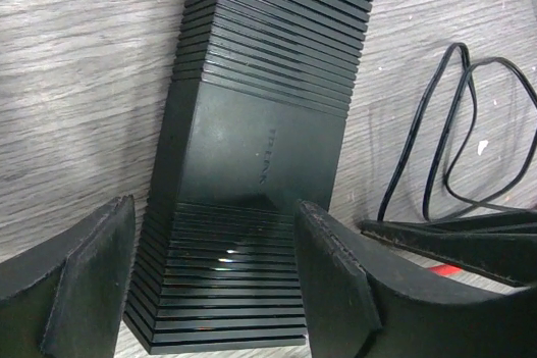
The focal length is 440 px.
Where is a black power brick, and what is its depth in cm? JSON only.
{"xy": [275, 12], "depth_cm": 15.1}
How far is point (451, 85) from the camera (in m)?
0.238
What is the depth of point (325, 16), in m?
0.160
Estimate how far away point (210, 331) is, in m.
0.151
